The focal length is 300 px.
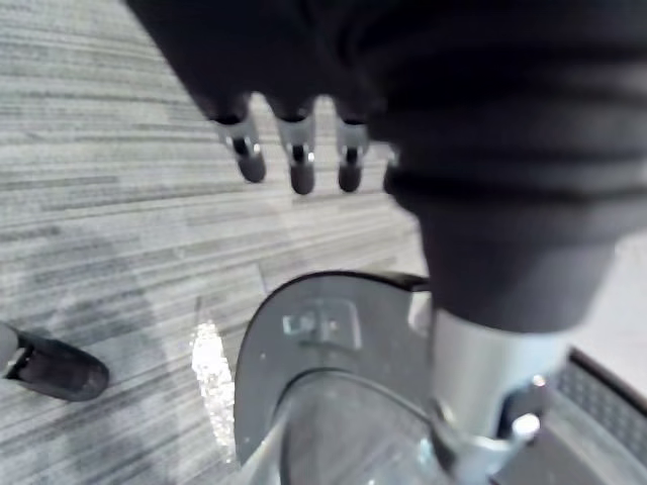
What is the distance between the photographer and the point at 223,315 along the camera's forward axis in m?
0.59

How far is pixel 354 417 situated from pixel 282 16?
0.682ft

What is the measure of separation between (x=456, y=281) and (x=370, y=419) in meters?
0.16

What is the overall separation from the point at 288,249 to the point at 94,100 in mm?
424

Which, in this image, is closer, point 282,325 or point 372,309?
point 372,309

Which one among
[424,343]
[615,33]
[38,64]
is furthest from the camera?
[38,64]

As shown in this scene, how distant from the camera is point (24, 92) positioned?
45.0cm

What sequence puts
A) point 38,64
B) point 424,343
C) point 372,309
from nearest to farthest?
point 424,343 < point 372,309 < point 38,64

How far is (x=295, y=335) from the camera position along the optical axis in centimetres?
24.4

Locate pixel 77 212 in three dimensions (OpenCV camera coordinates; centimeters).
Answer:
(-39.1, -5.5, 47.2)

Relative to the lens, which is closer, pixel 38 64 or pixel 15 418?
pixel 15 418

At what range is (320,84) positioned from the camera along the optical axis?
77 millimetres

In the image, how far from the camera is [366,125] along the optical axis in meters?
0.07

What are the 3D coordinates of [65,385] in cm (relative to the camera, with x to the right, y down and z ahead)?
(-35.8, 18.5, 40.9)

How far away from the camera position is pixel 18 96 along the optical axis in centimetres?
44.4

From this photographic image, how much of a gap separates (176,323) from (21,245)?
23.9 centimetres

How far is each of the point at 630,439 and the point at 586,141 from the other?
138 mm

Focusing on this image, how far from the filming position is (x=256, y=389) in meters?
0.28

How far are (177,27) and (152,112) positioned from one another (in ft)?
1.96

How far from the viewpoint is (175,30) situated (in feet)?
0.23

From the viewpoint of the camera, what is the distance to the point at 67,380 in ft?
1.34

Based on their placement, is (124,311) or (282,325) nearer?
(282,325)

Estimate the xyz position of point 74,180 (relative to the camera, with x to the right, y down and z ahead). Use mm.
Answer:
(-398, -106, 474)
